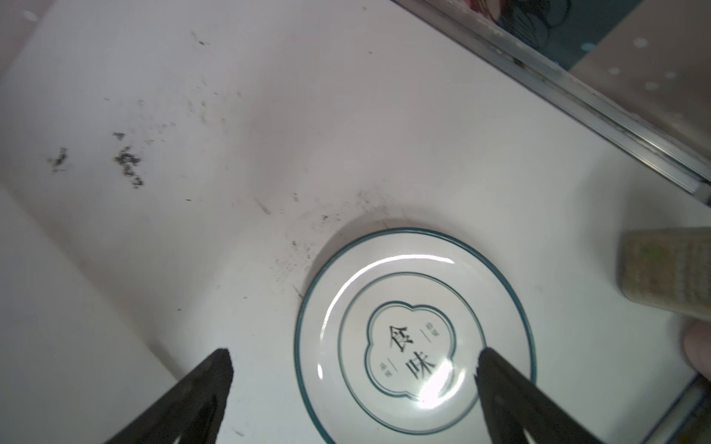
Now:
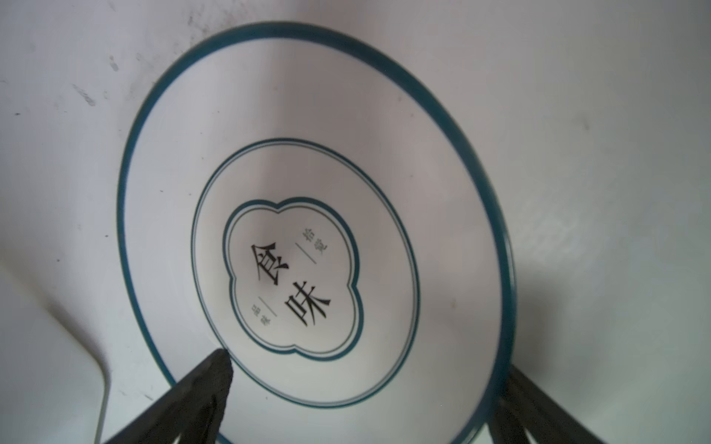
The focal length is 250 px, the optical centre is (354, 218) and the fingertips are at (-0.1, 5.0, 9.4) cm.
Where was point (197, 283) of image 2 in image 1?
[339, 344]
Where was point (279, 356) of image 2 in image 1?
[393, 399]
